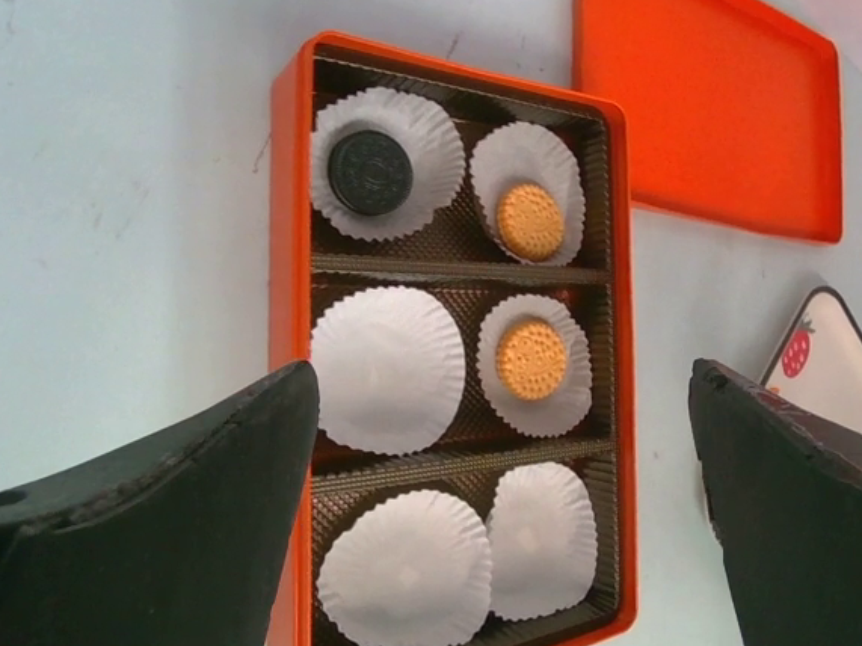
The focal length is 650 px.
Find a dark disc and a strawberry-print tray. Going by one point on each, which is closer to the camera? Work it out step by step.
Dark disc: pixel (370, 166), depth ≈ 35.1 cm
Strawberry-print tray: pixel (823, 373), depth ≈ 60.1 cm
Comparison: 35.1 < 60.1
Closer: dark disc
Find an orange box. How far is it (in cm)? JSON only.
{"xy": [320, 263], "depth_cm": 30.2}
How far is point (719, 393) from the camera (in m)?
0.13
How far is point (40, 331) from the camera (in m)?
0.28
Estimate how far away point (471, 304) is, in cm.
38.7
